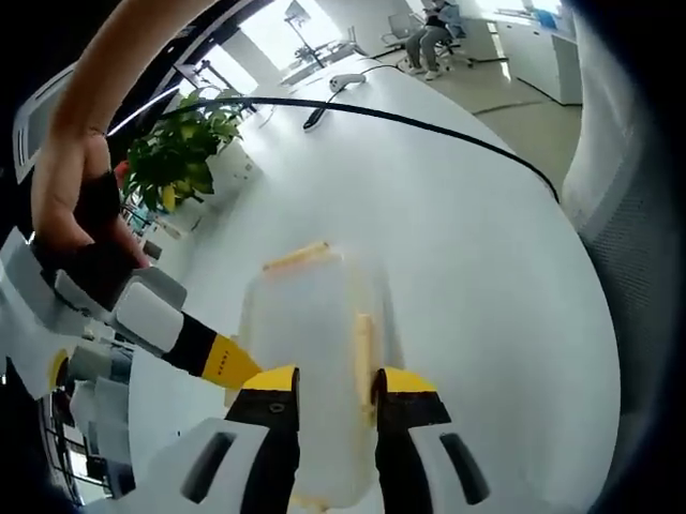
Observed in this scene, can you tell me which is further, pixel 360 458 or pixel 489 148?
pixel 489 148

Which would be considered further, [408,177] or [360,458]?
[408,177]

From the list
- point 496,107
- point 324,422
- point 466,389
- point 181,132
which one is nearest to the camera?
point 466,389

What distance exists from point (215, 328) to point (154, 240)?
295.8cm

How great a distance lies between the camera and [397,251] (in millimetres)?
217

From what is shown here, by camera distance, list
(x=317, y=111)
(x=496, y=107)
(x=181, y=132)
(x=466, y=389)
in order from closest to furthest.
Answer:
(x=466, y=389) → (x=181, y=132) → (x=317, y=111) → (x=496, y=107)

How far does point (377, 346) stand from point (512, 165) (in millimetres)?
248

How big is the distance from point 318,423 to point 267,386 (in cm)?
11.3

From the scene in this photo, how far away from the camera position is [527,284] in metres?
0.136

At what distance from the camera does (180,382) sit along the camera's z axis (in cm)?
30.8

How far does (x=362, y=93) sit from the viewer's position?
0.484 meters

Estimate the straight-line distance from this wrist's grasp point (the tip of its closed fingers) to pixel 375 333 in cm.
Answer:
7.3

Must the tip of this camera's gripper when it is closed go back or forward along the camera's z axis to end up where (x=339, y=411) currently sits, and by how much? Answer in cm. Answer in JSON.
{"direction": "forward", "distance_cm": 3.3}

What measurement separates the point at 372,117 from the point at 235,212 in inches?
14.46

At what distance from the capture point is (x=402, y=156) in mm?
279

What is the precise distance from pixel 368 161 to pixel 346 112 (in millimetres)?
257

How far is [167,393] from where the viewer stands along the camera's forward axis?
0.319 metres

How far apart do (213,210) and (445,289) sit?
650mm

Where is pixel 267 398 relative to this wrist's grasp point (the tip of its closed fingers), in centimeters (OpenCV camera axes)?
(-2.5, 0.1, -5.1)

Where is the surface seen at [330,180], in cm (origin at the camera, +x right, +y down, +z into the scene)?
(-1.4, -13.1, 33.3)

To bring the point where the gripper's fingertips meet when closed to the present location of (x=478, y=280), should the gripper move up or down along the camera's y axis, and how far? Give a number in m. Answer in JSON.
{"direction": "up", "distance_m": 0.038}

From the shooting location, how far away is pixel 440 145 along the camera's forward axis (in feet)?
0.836

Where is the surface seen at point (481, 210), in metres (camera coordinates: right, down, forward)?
(0.140, -0.054, 0.186)

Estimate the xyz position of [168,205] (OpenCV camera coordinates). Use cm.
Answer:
(-36.7, -13.0, 37.3)

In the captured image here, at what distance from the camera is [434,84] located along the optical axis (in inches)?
68.60

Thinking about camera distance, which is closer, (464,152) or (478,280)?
(478,280)

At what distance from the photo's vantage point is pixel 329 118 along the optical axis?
0.485 m
